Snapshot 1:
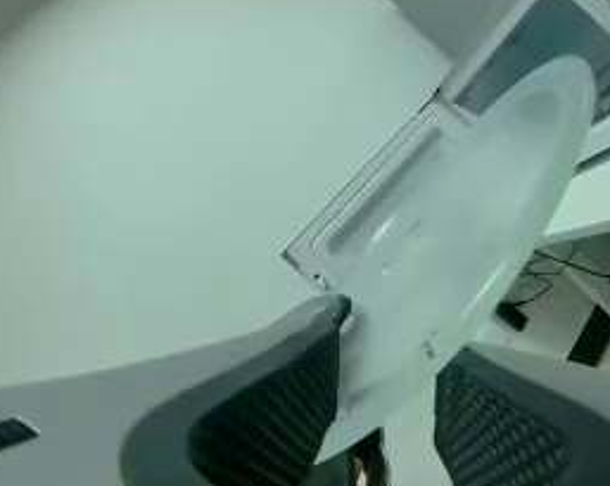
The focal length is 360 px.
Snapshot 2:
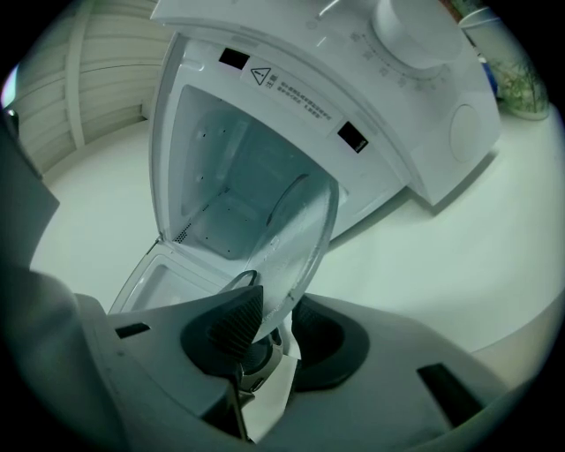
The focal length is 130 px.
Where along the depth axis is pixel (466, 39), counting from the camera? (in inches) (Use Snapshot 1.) 37.1
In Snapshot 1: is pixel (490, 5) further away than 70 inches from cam no
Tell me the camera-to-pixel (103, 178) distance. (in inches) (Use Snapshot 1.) 43.2
